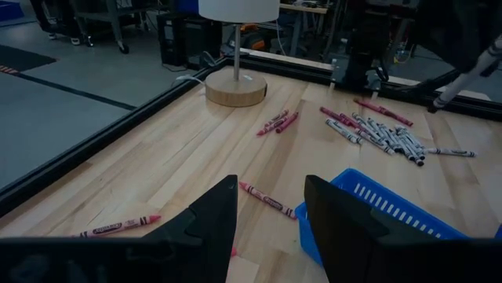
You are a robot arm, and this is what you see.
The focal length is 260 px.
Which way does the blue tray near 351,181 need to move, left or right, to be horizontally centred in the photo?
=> left
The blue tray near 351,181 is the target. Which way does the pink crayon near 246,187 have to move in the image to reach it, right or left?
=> right
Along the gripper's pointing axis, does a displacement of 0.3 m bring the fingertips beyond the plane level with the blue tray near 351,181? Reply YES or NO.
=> YES
